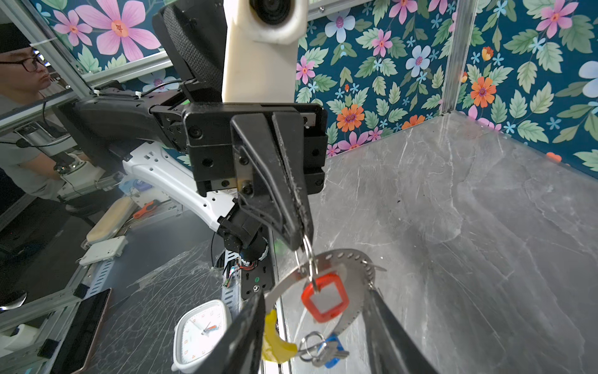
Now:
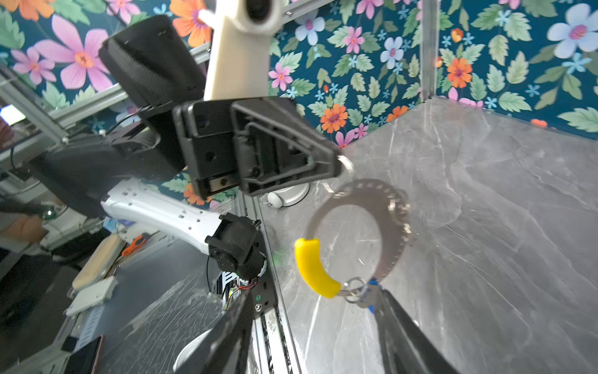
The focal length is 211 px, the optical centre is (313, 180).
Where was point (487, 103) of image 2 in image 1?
[506, 127]
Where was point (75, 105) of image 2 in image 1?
[108, 71]
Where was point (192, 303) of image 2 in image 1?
[195, 273]
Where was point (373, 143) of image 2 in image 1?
[385, 149]
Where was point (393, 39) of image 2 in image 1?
[422, 48]
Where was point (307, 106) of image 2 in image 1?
[326, 102]
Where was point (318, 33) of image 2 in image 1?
[347, 31]
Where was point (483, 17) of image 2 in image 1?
[516, 41]
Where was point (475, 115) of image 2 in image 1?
[491, 138]
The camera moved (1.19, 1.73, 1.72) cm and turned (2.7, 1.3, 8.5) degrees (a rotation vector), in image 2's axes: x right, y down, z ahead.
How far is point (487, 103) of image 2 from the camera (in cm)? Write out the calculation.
In image 1: (506, 127)
Lens distortion: small
With the camera's turn undone = (506, 127) rotated by (-2.7, -1.3, -8.5) degrees = (486, 112)
Parallax in y = 112 - 103 = 9 px, too small to triangulate
Estimated depth ≈ 63.4 cm
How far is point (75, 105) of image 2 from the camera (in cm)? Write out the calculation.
In image 1: (108, 71)
Lens distortion: small, but non-square pixels can throw off triangulation
Estimated depth ≈ 46.0 cm
